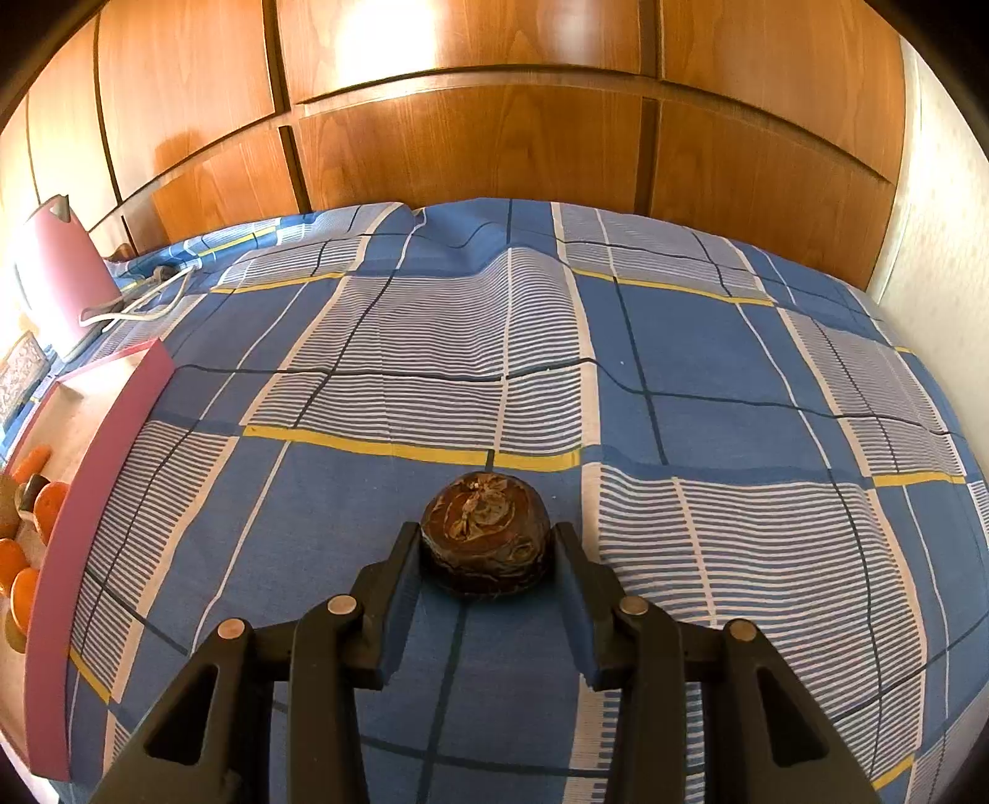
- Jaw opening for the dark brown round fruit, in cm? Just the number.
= 3.8
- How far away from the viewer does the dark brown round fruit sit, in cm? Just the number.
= 10.9
